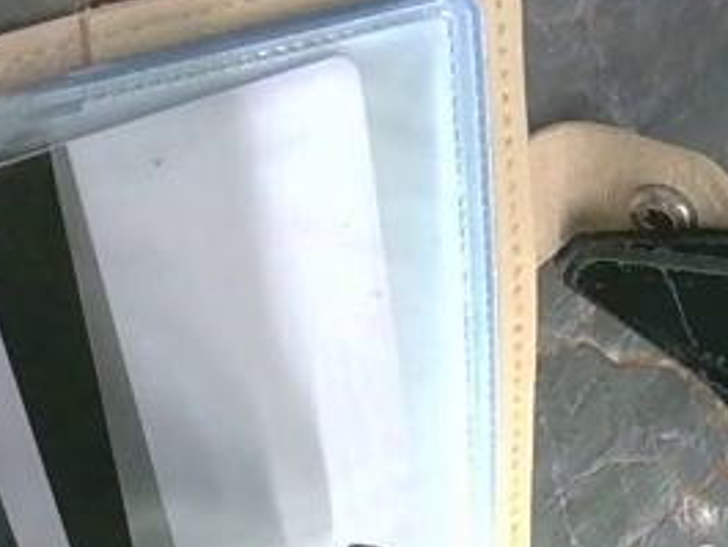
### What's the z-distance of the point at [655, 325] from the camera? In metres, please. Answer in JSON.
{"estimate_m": 0.199}

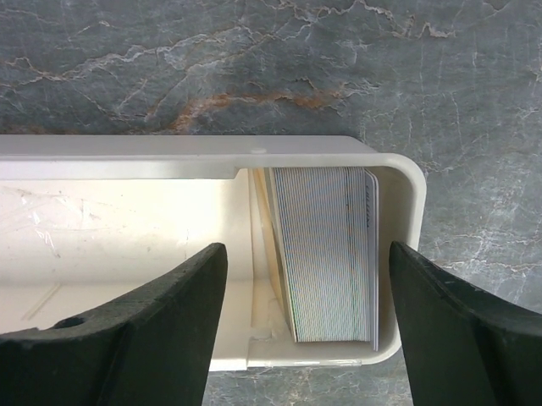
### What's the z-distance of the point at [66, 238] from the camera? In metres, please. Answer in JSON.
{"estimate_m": 0.205}

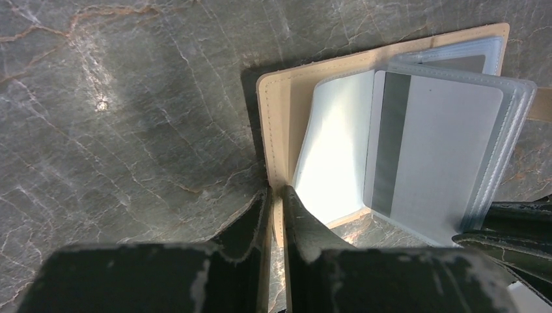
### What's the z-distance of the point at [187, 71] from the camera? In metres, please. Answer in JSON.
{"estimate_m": 0.114}

